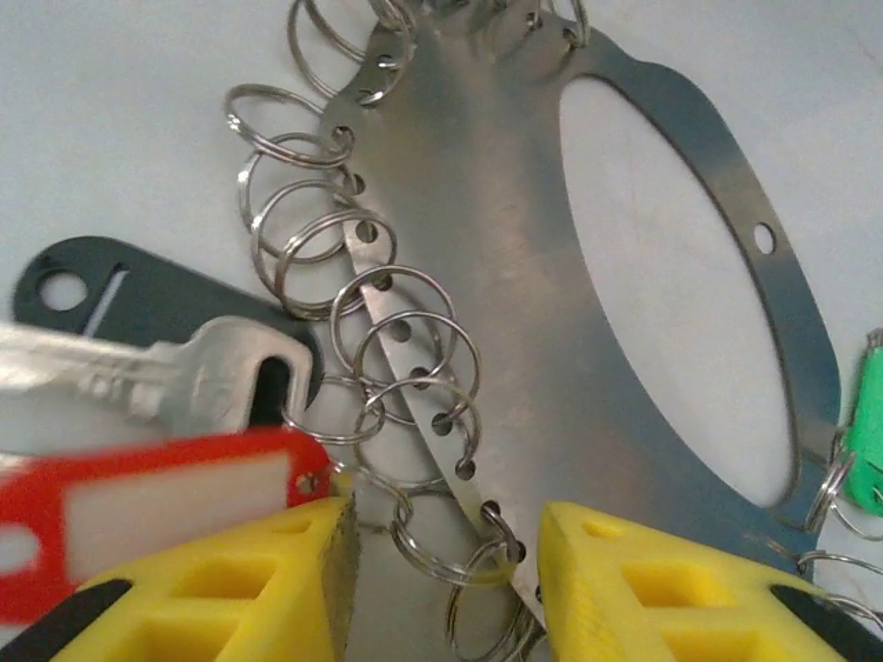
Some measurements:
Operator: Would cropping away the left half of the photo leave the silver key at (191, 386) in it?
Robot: no
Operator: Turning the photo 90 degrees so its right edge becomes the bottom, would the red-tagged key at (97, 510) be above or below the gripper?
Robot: above
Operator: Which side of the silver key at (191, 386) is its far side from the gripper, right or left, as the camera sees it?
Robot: left
